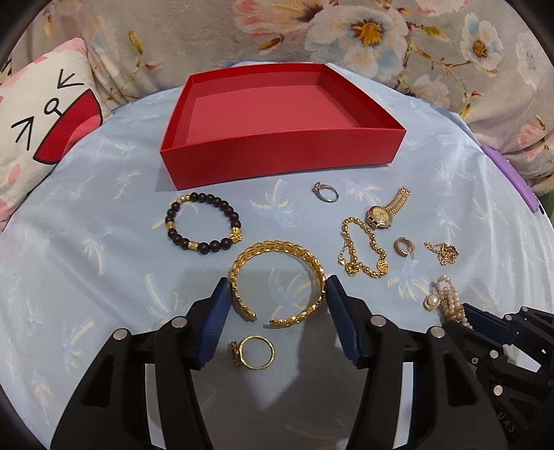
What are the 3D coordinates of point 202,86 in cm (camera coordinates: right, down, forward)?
(-12.9, -24.1, 29.6)

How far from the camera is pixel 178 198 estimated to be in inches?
6.82

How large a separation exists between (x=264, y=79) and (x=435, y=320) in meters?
0.410

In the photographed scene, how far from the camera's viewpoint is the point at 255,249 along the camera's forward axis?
0.143 metres

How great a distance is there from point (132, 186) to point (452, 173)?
0.425 meters

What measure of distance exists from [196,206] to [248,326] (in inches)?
4.34

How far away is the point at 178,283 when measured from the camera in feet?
0.419

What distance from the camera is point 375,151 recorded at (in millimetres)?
197

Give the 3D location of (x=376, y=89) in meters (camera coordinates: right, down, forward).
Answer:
(0.196, -0.267, 0.325)

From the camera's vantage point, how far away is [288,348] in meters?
0.105

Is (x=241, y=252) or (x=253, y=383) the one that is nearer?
(x=253, y=383)

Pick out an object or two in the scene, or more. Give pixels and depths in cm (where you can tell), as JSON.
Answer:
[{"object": "pale blue cloth", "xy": [103, 215], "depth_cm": 16.3}, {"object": "gold chain bracelet", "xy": [364, 248]}, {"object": "black bead bracelet", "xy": [204, 221]}, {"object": "silver ring", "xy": [326, 192]}, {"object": "gold watch", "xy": [384, 209], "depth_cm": 17.3}, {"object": "gold bangle", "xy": [277, 273]}]

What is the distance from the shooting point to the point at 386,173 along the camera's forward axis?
0.216m

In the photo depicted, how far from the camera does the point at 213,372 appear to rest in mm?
93

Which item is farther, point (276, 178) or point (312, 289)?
point (276, 178)

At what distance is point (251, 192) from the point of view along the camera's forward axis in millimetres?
187

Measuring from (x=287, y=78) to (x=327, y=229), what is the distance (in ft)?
1.027

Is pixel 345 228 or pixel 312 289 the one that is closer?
pixel 312 289
